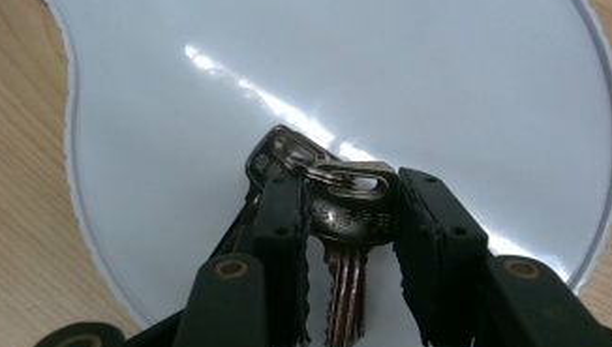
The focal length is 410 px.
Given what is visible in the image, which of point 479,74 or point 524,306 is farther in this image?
point 479,74

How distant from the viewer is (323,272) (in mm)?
101

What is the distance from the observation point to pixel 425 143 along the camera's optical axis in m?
0.125

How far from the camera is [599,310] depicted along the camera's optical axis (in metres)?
0.125

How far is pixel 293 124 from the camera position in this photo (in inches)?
5.03

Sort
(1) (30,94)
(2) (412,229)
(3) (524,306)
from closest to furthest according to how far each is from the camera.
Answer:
(3) (524,306) → (2) (412,229) → (1) (30,94)

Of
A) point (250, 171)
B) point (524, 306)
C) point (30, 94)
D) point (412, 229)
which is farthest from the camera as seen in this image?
point (30, 94)

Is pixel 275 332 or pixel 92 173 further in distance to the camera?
pixel 92 173

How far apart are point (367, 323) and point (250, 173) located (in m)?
0.054

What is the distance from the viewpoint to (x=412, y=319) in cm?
11.8

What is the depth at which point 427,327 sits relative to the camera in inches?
3.10

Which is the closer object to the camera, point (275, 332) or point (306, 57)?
point (275, 332)

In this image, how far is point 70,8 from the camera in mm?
133

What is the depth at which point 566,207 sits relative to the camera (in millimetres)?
120

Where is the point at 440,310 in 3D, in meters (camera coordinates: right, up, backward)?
(0.025, -0.026, -0.076)

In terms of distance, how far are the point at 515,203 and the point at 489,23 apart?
57mm

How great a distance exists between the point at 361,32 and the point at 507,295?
94 millimetres

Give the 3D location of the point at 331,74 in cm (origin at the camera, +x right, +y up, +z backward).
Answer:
(0.8, 3.1, -12.9)

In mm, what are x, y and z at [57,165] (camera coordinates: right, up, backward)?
(-85, 3, -140)

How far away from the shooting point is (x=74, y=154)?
4.98 inches

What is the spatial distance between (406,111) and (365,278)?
5.6cm

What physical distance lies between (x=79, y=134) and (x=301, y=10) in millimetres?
80
